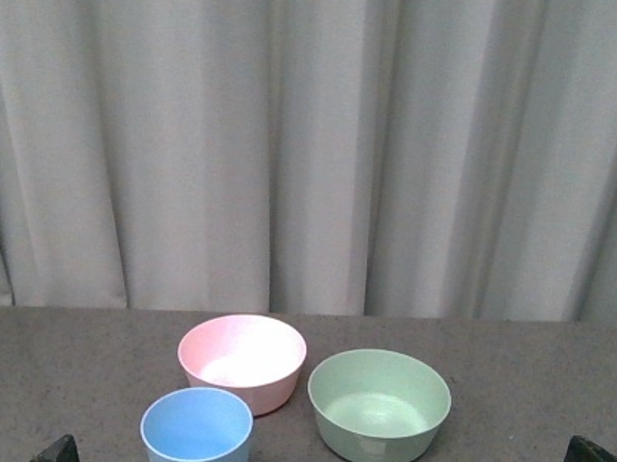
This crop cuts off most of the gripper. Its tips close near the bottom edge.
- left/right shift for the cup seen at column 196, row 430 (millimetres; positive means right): -59
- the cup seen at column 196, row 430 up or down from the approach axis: down
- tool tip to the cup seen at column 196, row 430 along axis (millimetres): 273
